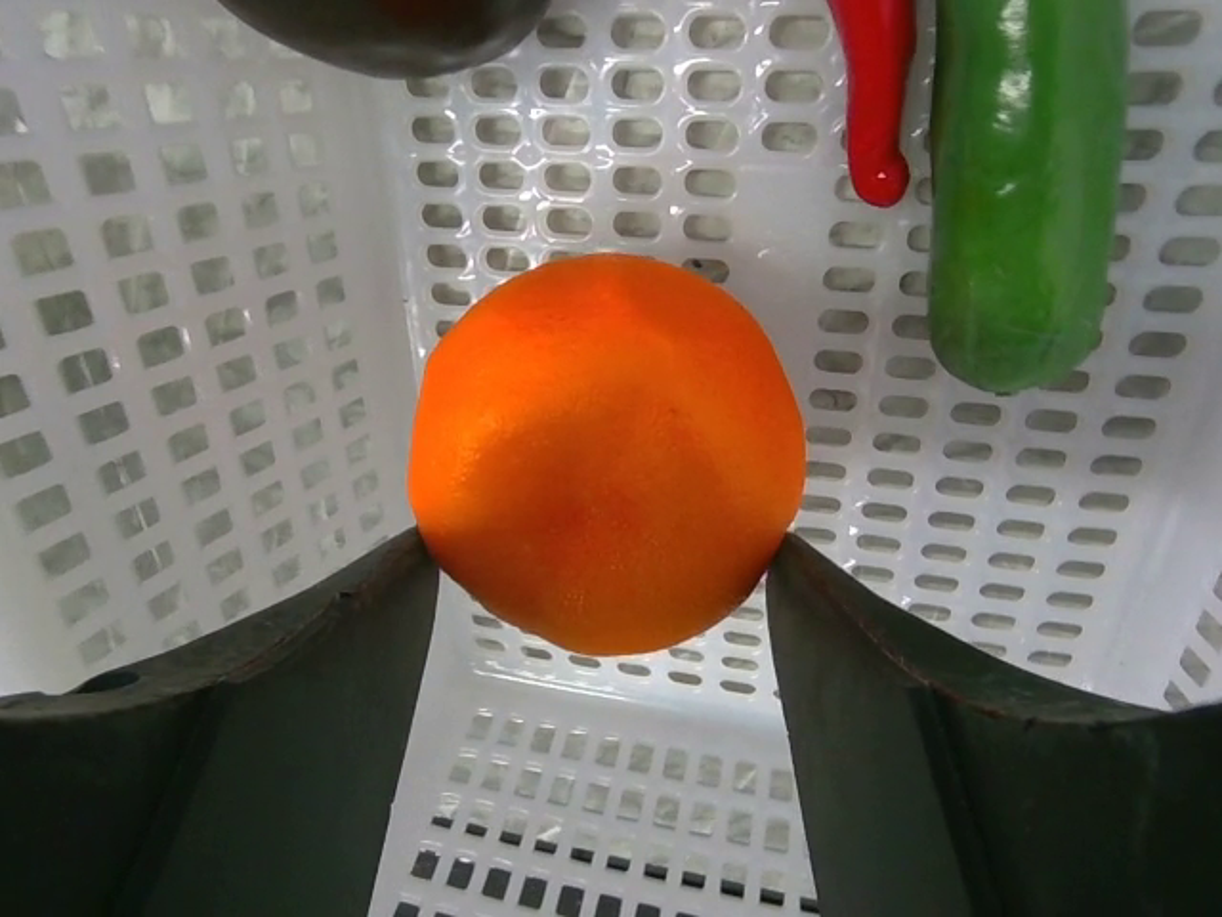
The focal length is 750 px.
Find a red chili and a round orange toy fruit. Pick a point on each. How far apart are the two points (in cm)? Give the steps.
Red chili: pixel (875, 29), depth ≈ 12.7 cm
Round orange toy fruit: pixel (608, 467), depth ≈ 12.3 cm
Offset in the image plane ≈ 8.7 cm
Depth offset = 12.7 − 12.3 = 0.4 cm
Straight-line distance = √(offset in the image plane² + depth offset²) = √(8.7² + 0.4²) = 8.7 cm
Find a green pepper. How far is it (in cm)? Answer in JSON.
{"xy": [1028, 77], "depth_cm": 11.4}
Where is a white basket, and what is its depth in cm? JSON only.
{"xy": [214, 191], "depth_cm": 14.3}
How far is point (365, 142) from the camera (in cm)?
16.9
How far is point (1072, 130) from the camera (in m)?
0.115
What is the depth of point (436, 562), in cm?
13.8
